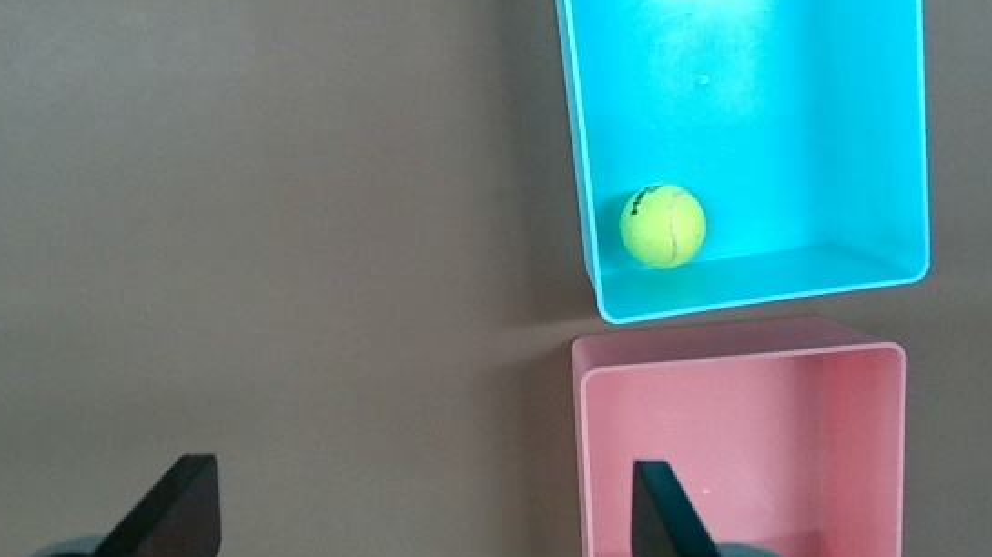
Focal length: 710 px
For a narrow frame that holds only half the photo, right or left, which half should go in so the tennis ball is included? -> Right
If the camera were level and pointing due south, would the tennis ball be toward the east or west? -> West
